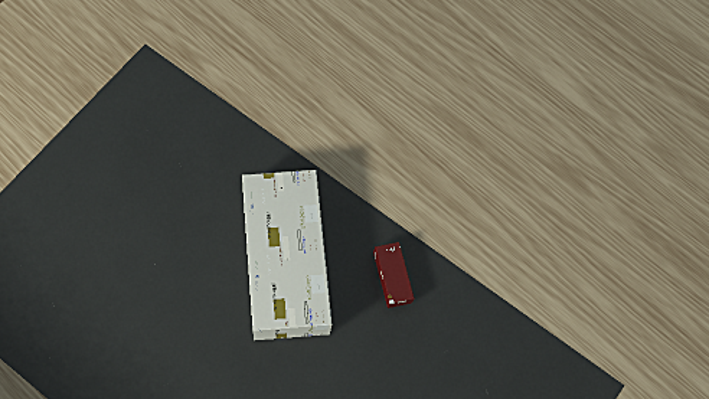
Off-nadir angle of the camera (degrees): 23
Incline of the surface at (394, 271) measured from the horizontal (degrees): 0
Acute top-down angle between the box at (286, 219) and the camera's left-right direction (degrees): 84
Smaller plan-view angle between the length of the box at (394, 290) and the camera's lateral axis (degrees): 76
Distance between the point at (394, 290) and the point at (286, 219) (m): 0.13
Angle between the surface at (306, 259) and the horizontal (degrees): 0
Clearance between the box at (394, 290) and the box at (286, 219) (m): 0.05
